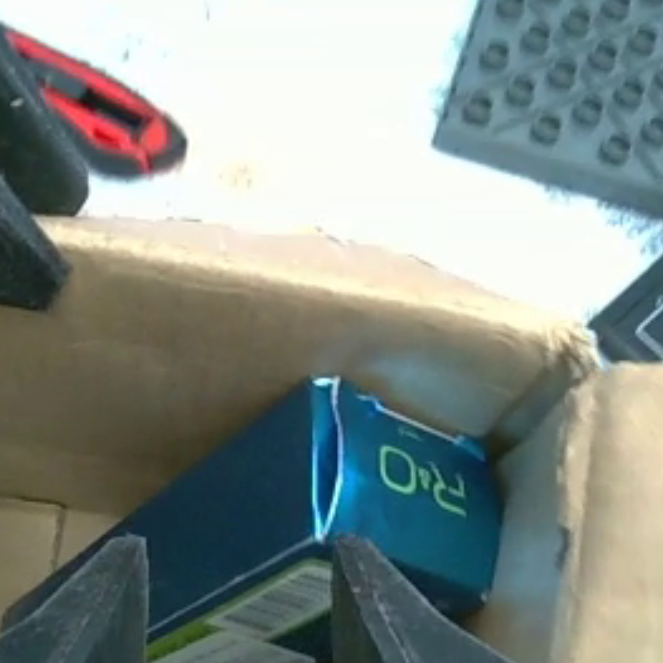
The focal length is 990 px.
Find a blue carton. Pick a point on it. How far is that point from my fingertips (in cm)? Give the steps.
Where the fingertips would meet: at (238, 559), depth ≈ 14.9 cm
Blue carton: at (238, 535), depth ≈ 21.8 cm
Forward = object depth − fingertip depth = 21.8 − 14.9 = 6.9 cm
Right of the fingertips ≈ -0.1 cm
Down from the fingertips ≈ 0.4 cm
Distance = √(forward² + right² + down²) = √(6.9² + (-0.1)² + 0.4²) = 6.9 cm
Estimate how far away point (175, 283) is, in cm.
20.0
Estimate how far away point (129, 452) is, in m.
0.27
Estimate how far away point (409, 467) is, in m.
0.21
